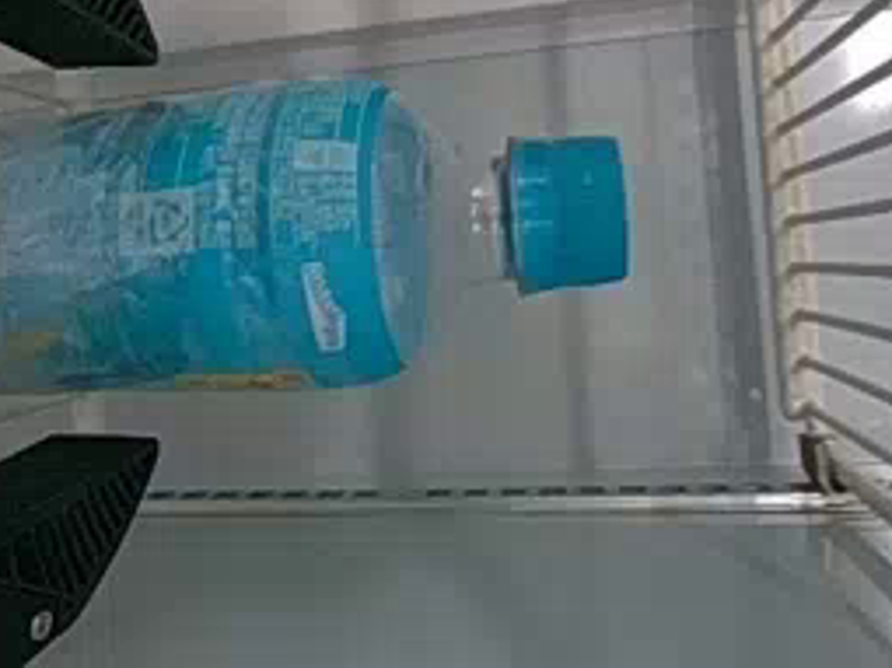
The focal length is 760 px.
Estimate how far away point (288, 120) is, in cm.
13.9
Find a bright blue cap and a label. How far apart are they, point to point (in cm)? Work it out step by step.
Bright blue cap: at (564, 173), depth ≈ 13.7 cm
Label: at (159, 215), depth ≈ 13.6 cm
Gap in the image plane ≈ 7.3 cm
Depth gap = 13.7 - 13.6 = 0.1 cm
Straight-line distance = sqrt(gap in the image plane^2 + depth gap^2) = sqrt(7.3^2 + 0.1^2) = 7.3 cm
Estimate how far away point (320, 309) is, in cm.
13.3
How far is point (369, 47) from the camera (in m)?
0.319
